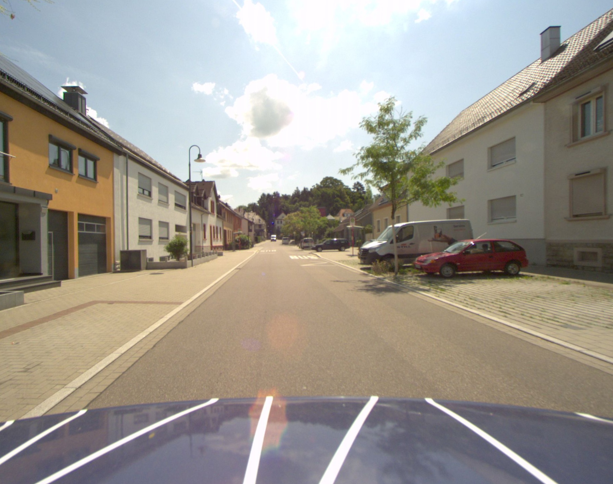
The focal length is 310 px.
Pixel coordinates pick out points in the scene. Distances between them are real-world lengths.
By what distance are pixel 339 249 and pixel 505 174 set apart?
2173cm

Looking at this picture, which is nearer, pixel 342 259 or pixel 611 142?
pixel 611 142

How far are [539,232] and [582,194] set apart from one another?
2.38 metres

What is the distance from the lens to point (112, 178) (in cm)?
1532

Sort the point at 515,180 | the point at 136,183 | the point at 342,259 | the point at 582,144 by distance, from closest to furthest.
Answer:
1. the point at 582,144
2. the point at 515,180
3. the point at 136,183
4. the point at 342,259

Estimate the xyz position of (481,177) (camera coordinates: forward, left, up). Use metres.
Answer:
(18.68, -9.54, 3.60)

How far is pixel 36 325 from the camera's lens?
18.1 feet

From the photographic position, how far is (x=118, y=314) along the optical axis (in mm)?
6543

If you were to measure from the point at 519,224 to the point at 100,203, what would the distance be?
2025cm

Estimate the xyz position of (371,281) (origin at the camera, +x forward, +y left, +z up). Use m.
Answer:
(12.73, -2.44, -1.58)

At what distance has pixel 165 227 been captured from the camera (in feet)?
75.1

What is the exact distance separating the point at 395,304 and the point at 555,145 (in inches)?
447

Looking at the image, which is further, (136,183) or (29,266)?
(136,183)

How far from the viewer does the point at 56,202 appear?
1116cm

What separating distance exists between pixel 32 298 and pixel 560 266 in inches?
744

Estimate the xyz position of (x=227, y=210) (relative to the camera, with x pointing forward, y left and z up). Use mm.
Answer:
(49893, 13411, 5131)

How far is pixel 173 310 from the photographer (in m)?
7.22

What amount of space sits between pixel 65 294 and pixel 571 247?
18.3 meters

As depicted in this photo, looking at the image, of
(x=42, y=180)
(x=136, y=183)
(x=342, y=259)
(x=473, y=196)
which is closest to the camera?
(x=42, y=180)

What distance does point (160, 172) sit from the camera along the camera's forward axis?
2150 centimetres

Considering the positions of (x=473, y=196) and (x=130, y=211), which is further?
(x=473, y=196)

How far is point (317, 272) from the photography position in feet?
51.0

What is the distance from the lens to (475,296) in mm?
9357
